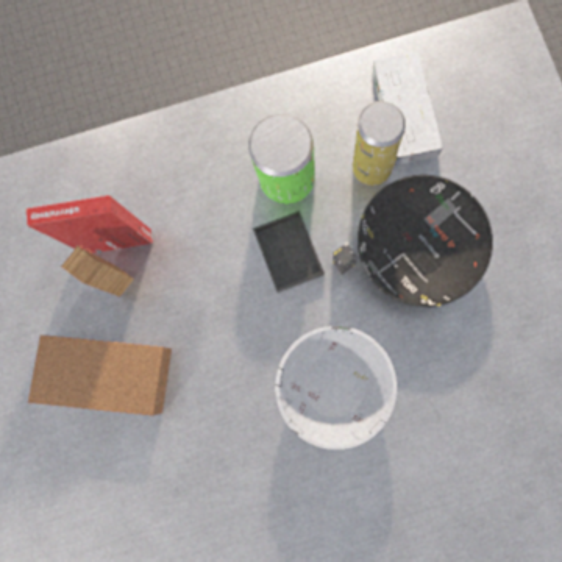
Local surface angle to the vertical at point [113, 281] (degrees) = 0
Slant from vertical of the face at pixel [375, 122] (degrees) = 90
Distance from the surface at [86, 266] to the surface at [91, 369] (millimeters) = 131
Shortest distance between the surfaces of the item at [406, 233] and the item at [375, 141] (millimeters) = 16
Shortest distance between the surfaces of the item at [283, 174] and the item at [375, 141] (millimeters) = 48
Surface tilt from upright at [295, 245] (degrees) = 90
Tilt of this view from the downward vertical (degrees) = 10
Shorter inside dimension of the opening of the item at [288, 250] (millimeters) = 57
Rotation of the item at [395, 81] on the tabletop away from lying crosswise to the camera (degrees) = 79
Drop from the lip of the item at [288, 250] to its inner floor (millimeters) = 13
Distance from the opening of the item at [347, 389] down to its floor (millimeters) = 64
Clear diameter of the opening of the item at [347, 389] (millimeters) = 127
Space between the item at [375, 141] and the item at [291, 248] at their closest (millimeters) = 87
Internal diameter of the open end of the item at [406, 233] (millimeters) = 157
